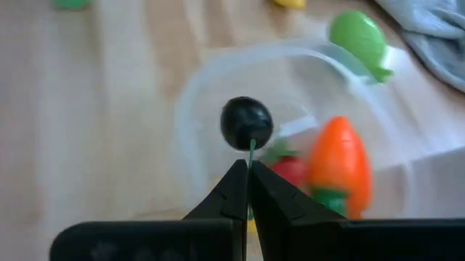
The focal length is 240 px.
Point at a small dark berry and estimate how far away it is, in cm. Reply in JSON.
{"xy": [247, 124], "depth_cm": 11.7}
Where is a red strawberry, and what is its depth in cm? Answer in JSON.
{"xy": [292, 172], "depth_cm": 17.5}
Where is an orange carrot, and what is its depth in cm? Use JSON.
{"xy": [338, 166], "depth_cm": 16.8}
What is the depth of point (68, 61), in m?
0.20
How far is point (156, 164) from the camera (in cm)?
18.7
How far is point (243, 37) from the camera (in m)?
0.25
